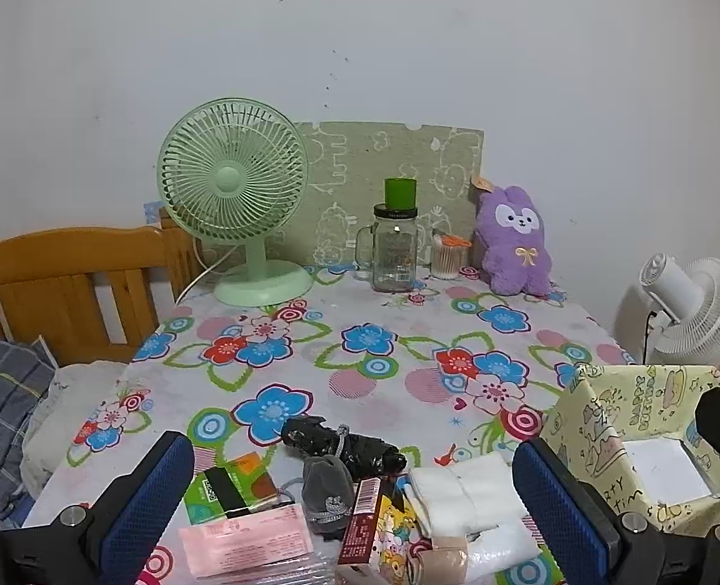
is the point at (550, 180) nearer to camera compared to the point at (195, 540)
[A] Yes
[B] No
[B] No

Checking: how far is the point at (285, 135) from the point at (81, 370)?
[A] 0.235 meters
[B] 0.541 meters
[C] 0.822 meters
[D] 0.356 meters
[B] 0.541 meters

Which lies at a shorter distance from the camera: the point at (285, 135) or the point at (350, 115)?
[A] the point at (285, 135)
[B] the point at (350, 115)
[A] the point at (285, 135)

What distance separates the point at (195, 540) from the point at (350, 115)?
[A] 0.687 meters
[B] 1.152 meters
[A] 0.687 meters

Tell me the distance between the camera and the point at (81, 370).
[A] 0.558 meters
[B] 0.275 meters
[C] 0.136 meters
[D] 0.067 meters
[A] 0.558 meters

Range to the point at (604, 93)?
[A] 0.638 meters
[B] 0.359 meters
[A] 0.638 meters

